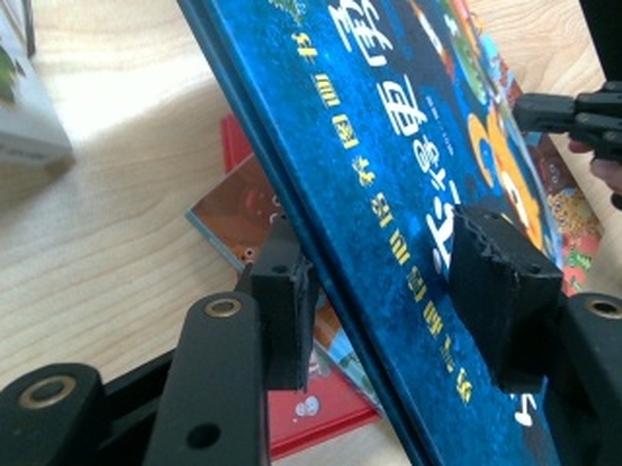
- the depth at point [494, 253]?
- 0.083 m
- Which has the larger distance to the camera, point [94, 317] or point [183, 47]?
- point [183, 47]
- Point [603, 167] is how far from the camera?
- 0.296 m
